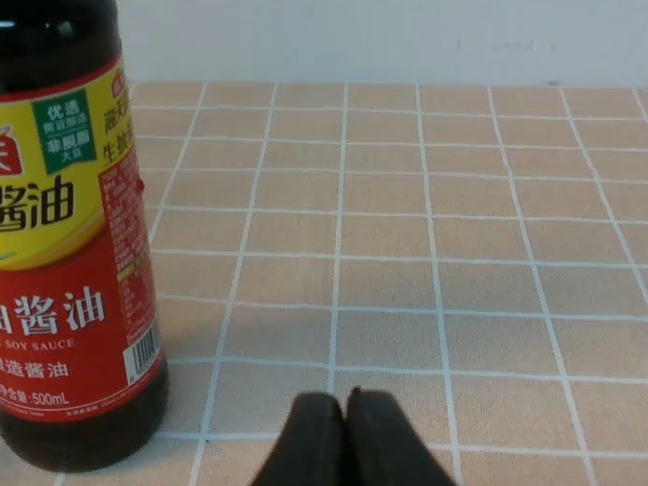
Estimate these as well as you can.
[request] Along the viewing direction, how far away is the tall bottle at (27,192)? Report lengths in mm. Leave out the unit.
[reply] 225
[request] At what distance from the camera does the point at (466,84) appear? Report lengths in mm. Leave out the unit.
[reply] 573
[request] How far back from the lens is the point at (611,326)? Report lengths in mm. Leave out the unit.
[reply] 375
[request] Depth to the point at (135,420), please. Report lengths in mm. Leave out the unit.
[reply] 300
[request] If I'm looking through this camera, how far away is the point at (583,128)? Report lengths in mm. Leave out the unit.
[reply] 524
